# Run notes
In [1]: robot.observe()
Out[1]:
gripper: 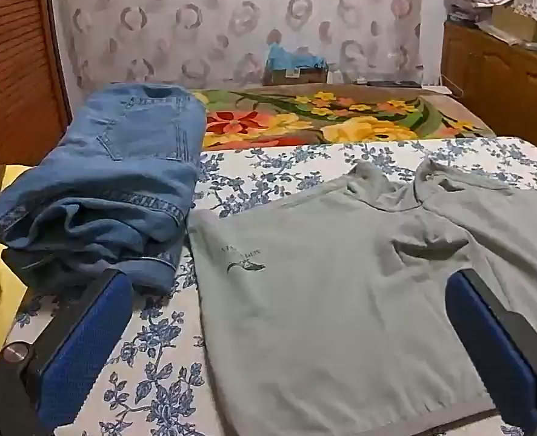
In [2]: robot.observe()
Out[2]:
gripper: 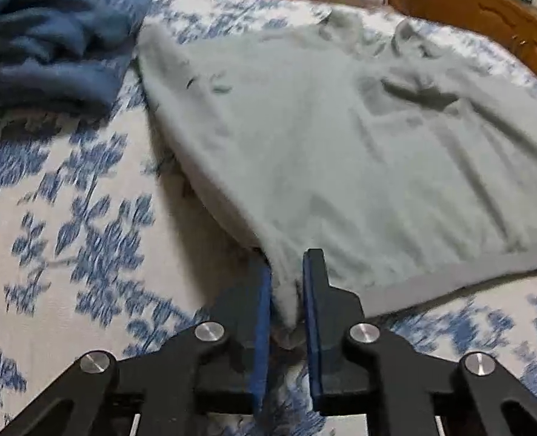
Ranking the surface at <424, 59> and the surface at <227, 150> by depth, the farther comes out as the surface at <424, 59>.
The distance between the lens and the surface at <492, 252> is 0.19m.
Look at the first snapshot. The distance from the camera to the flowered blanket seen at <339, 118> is 1.28m.
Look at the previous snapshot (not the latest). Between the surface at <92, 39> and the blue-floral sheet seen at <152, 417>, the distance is 2.25m.
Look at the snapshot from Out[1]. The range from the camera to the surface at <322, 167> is 0.46m.
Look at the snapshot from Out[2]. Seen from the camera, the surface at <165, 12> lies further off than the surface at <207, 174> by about 0.16m.
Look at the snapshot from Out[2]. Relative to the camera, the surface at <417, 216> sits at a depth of 0.20m.
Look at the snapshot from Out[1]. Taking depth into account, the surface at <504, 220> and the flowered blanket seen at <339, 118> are 0.99m apart.
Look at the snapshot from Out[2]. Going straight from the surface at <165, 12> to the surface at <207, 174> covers 0.26m.
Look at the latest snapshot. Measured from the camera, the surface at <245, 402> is 0.07m away.
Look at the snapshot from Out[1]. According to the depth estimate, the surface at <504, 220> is 0.35m from the camera.
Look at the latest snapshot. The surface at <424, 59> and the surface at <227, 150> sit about 0.26m from each other.
